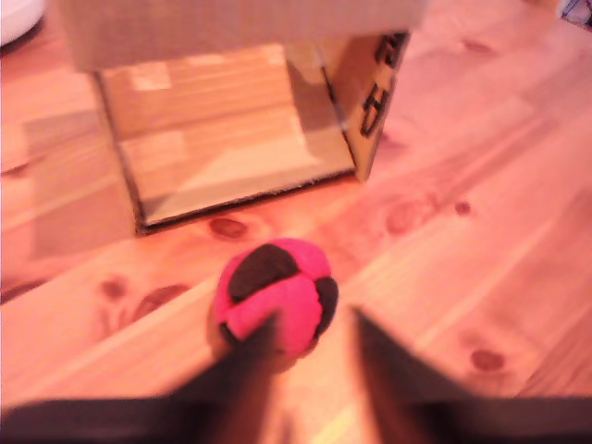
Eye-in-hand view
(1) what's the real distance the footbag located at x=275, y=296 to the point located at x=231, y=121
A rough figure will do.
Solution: 13 centimetres.
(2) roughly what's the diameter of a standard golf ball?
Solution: about 43 mm
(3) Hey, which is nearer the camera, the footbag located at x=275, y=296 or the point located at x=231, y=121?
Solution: The footbag.
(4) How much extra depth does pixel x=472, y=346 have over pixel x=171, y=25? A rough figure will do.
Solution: 6 centimetres.
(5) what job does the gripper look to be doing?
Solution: probably picking up the ball
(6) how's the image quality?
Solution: Soft and a bit overexposed with a warm pinkish cast, and the gripper fingers are badly out of focus.
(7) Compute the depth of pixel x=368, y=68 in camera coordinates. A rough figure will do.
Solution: 24 centimetres.
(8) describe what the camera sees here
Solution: A pink and black soft ball sits on a knotty wooden surface in front of an open cardboard box, with blurry dark gripper fingers at the bottom edge.
